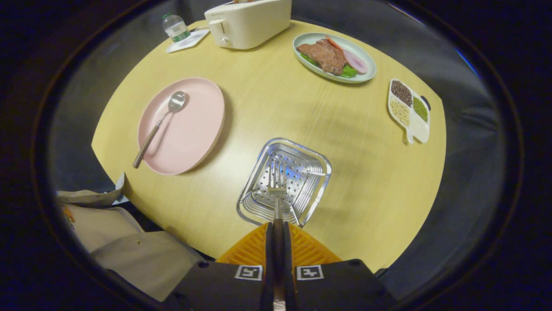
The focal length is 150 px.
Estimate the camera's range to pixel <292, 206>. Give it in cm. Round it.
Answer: Around 25 centimetres.
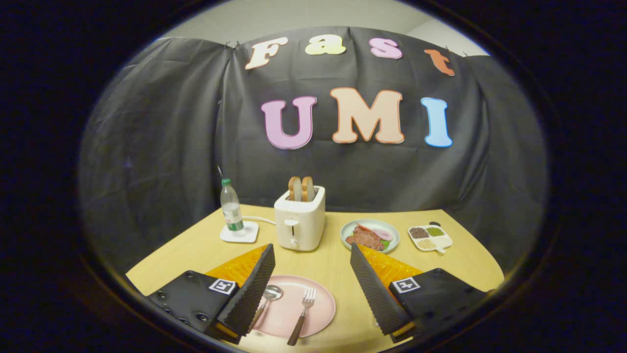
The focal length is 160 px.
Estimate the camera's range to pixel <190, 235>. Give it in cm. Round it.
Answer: Around 44 centimetres.
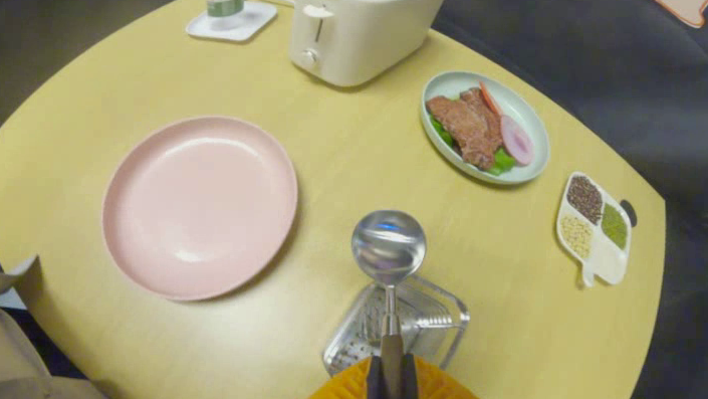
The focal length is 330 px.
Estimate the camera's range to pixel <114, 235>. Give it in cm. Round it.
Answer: Around 29 centimetres.
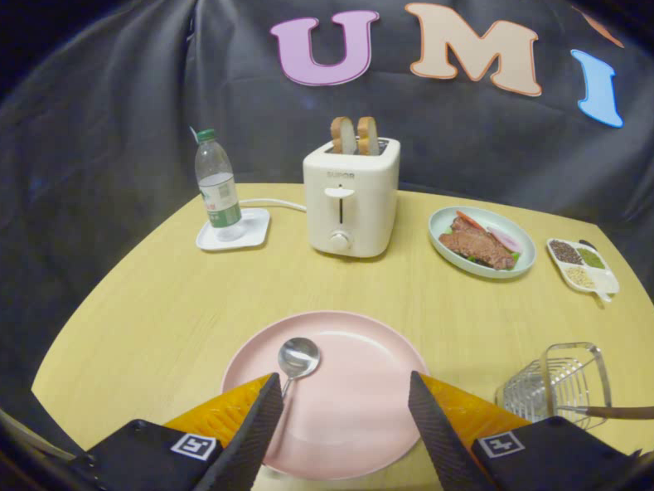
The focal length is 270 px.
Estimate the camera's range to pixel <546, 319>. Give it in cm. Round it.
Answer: Around 29 centimetres.
